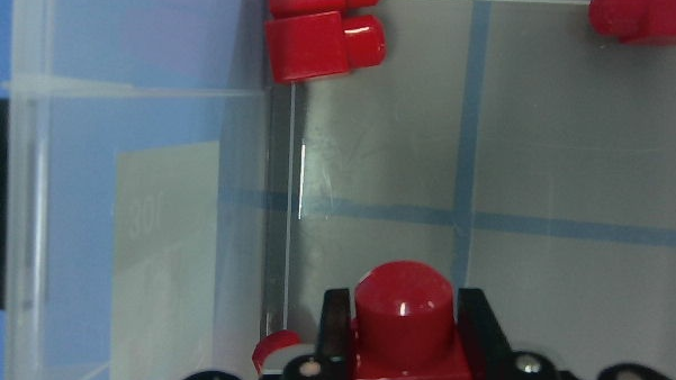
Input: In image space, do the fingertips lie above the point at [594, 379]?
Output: Yep.
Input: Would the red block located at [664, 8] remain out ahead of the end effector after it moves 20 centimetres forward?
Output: Nope.
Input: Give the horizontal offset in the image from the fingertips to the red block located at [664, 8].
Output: Something like 133 millimetres right.
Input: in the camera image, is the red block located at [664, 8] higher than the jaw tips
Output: Yep.
